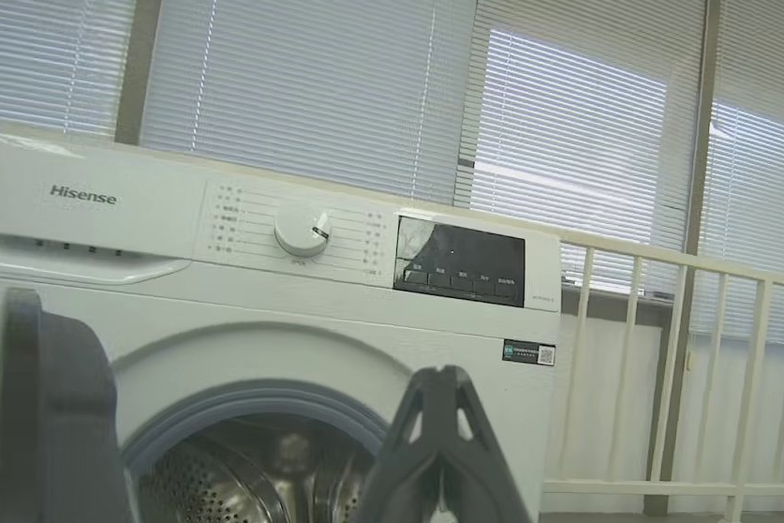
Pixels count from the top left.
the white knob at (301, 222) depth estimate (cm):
44.0
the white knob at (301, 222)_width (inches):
2.0
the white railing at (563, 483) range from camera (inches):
52.9
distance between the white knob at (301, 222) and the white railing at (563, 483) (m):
1.183
